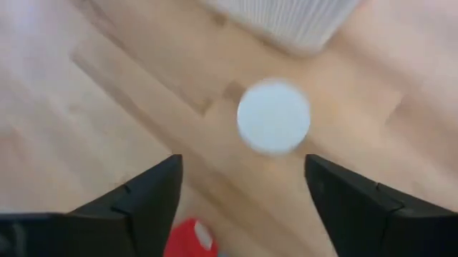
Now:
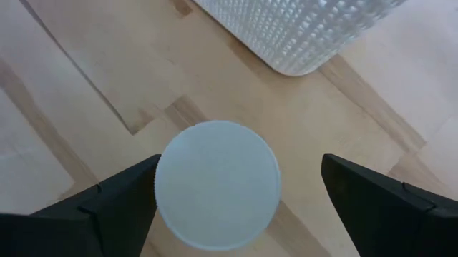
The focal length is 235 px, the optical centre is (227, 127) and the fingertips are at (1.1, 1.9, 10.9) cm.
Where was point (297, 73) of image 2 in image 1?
[314, 48]
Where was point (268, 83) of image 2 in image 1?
[291, 64]
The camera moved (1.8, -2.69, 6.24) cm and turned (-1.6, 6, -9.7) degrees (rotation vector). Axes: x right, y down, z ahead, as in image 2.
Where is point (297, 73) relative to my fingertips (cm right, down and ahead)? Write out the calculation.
Match in image 1: (314, 48)
Lens distortion: small, but the shift is too small to rely on once the turn is undone
Estimated depth ≈ 15.2 cm
Right of the camera = (x - centre x) · depth / focal length = (297 - 227) · 15.2 / 235 = 4.5 cm
Down from the camera = (y - centre y) · depth / focal length = (73 - 127) · 15.2 / 235 = -3.5 cm
Offset = (right, down, depth) - fingertips = (4.5, -3.5, 15.2) - (1.1, 1.9, 10.9) = (3.4, -5.4, 4.3) cm
If I closed now, would that point be between the fingertips? no
